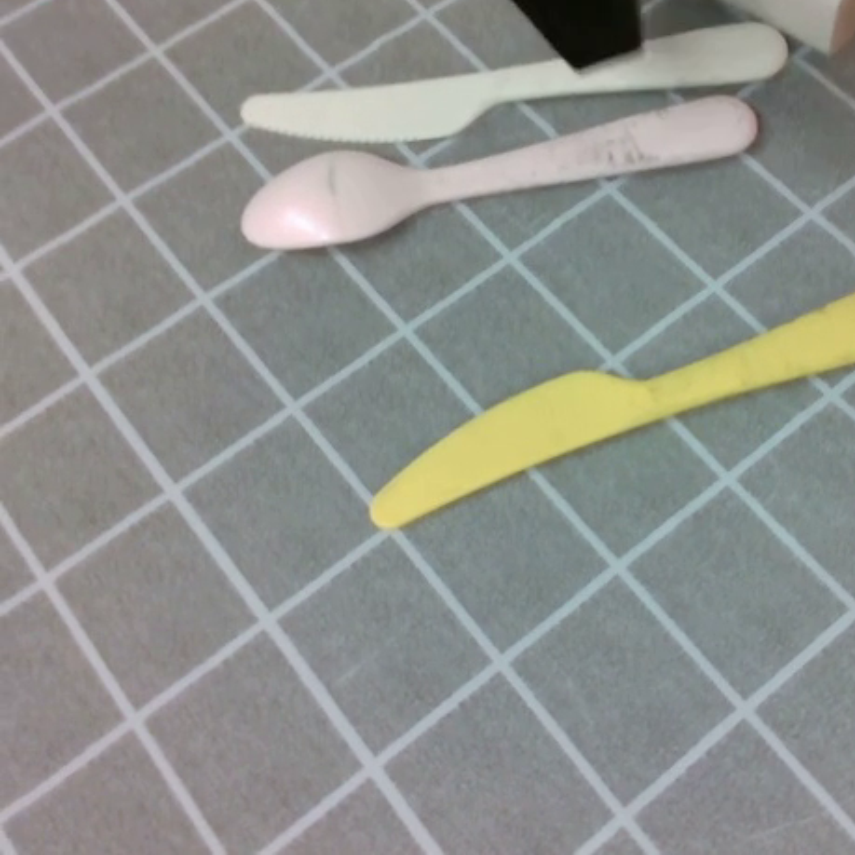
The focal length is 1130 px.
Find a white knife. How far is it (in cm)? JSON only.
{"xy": [738, 53], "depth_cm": 37.3}
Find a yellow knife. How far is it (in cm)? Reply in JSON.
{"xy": [556, 418], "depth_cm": 31.8}
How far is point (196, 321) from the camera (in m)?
0.343
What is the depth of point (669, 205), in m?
0.353
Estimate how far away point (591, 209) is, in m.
0.353
